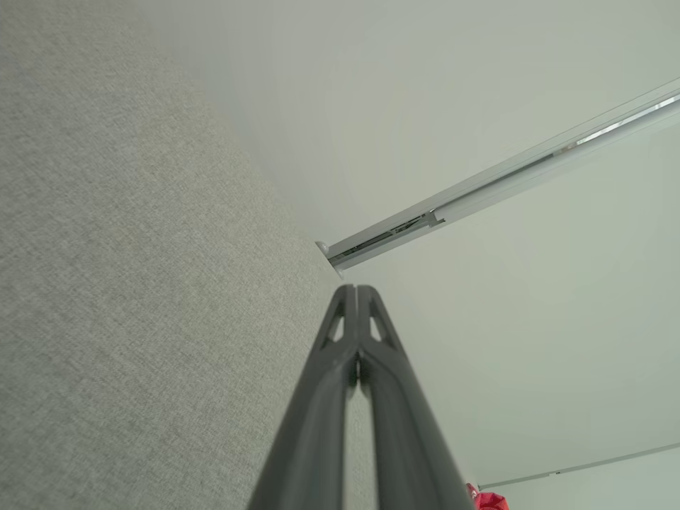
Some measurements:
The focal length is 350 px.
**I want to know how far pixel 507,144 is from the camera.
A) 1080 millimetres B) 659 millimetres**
B

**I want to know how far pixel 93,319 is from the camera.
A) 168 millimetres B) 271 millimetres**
A

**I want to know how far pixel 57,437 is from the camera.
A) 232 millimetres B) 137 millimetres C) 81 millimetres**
B

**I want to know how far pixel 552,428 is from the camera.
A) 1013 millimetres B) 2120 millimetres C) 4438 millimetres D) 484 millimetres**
A

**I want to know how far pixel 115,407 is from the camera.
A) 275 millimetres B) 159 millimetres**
B

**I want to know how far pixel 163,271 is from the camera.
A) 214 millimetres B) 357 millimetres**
A

